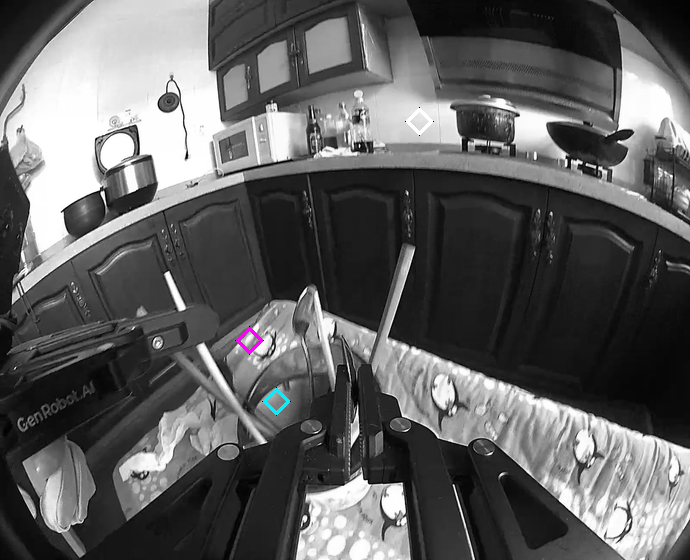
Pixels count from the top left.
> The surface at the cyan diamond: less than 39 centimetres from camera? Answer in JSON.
{"value": true}
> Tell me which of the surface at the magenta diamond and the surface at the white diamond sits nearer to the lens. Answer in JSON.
{"value": "surface at the magenta diamond"}
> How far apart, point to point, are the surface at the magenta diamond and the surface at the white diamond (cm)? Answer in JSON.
{"value_cm": 124.3}
